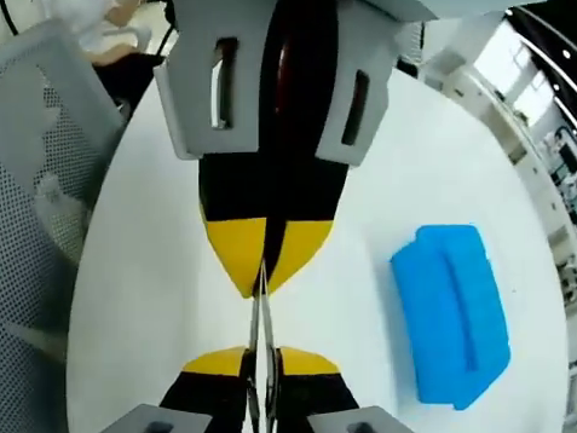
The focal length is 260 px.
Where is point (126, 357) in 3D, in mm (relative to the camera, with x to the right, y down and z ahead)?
(-104, 94, 125)

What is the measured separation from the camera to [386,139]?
14.07 inches

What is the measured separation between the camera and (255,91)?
0.067 meters

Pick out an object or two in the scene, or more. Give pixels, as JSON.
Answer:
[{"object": "tweezers", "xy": [267, 335]}]

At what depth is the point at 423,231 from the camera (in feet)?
0.662

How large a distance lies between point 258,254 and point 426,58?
2.351 meters

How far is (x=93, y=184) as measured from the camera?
0.192 m

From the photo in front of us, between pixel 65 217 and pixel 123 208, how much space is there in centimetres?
6.1

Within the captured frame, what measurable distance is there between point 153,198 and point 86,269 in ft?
0.266

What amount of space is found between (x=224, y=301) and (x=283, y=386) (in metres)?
0.110

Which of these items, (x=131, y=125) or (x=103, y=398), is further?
(x=131, y=125)

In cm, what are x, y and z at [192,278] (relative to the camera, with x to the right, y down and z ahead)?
(-6.8, 4.5, 17.1)

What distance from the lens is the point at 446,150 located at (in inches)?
17.09

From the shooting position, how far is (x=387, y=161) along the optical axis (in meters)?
0.326

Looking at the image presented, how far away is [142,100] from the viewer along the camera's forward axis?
0.819 feet

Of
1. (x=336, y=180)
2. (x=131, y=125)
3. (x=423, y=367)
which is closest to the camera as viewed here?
(x=336, y=180)

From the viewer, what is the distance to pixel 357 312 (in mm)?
198

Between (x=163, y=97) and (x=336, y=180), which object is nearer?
(x=163, y=97)
